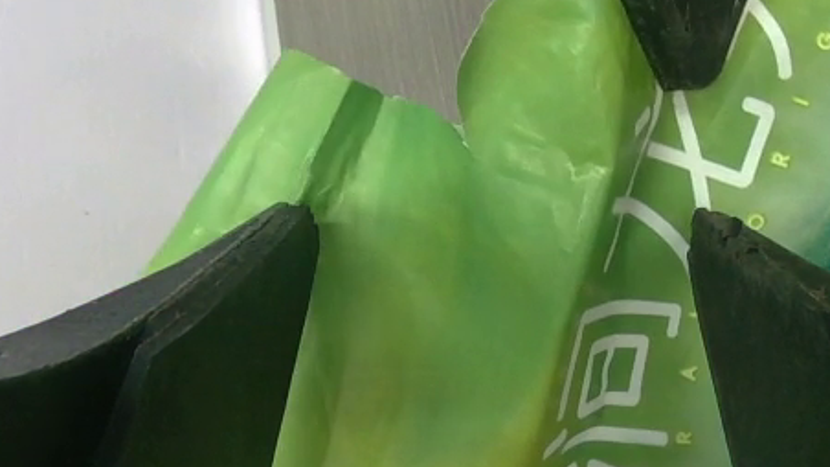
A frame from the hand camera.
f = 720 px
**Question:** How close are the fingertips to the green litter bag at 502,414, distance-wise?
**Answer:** 3.7 centimetres.

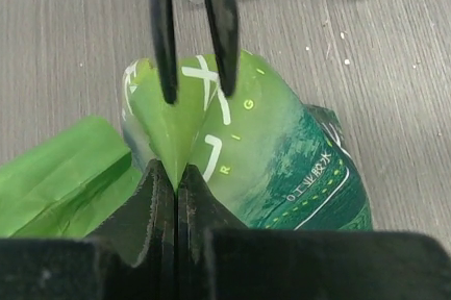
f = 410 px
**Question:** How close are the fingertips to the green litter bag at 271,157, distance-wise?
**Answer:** 4.1 centimetres.

